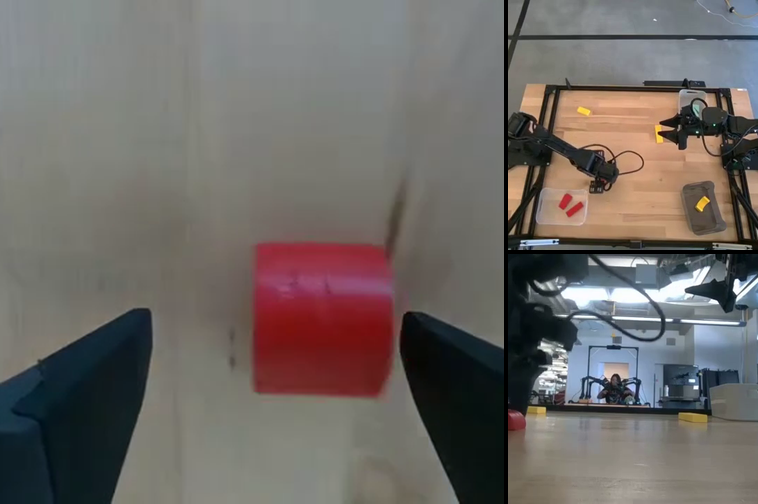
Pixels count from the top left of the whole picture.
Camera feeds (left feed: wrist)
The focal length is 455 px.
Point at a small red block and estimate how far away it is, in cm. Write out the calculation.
Location: (323, 321)
Endpoints: (323, 244), (323, 394)
Span in pixels = 394 − 244 = 150 px
Real span ≈ 3.6 cm
Depth = focal length × real span / span in pixels = 455 × 3.6 / 150 = 10.9 cm
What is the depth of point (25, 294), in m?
0.134
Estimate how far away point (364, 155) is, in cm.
12.4
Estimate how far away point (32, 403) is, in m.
0.064
